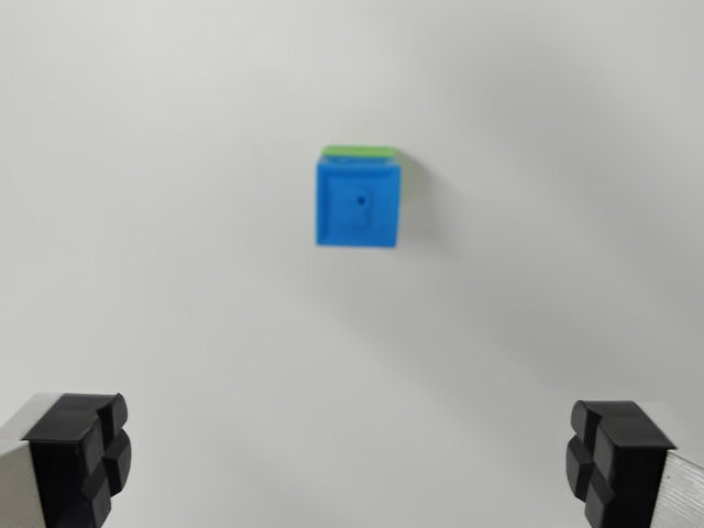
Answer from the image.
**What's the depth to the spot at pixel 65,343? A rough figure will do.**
20 in

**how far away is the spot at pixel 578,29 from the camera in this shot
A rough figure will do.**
17 in

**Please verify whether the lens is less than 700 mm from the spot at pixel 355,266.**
yes

